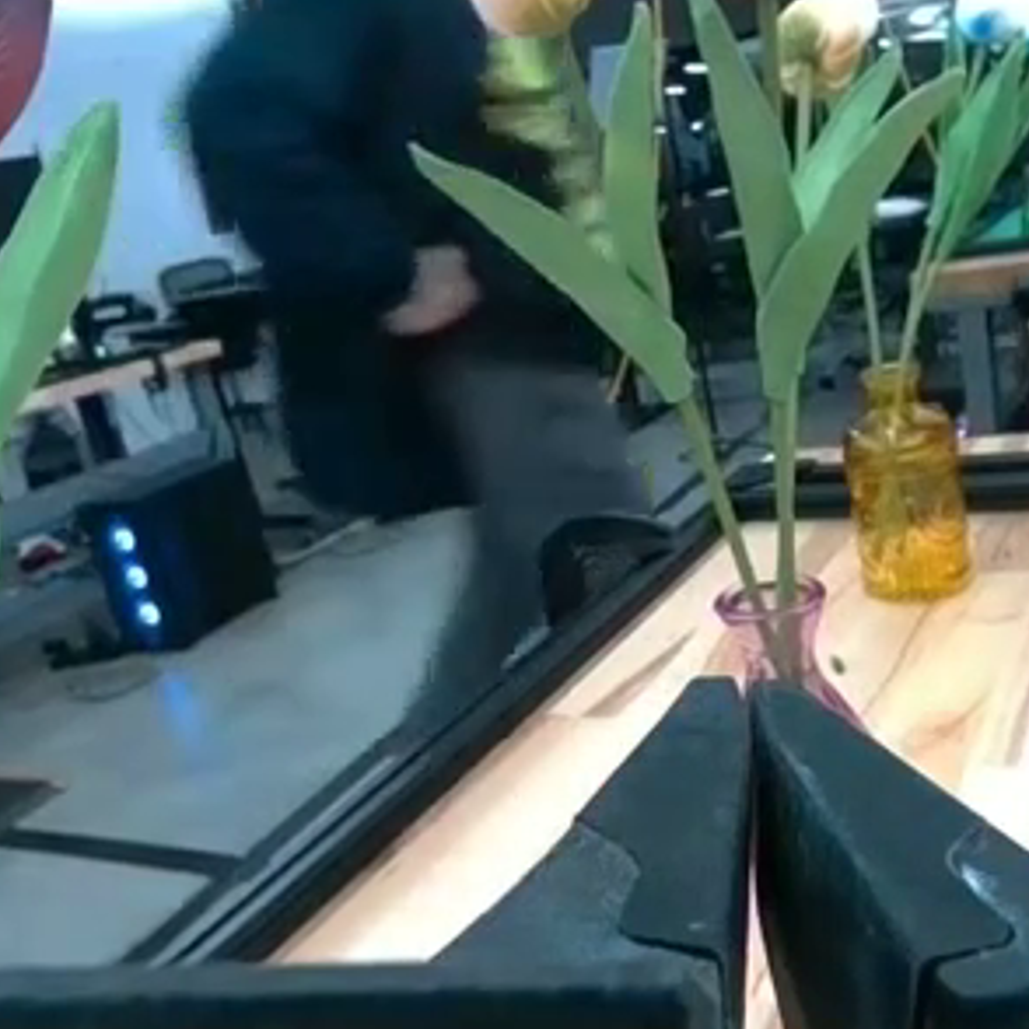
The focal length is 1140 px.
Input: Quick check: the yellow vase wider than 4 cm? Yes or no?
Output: Yes
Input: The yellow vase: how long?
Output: It comes to about 13.3 cm.
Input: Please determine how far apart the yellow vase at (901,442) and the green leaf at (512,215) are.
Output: That's roughly 36.8 cm.
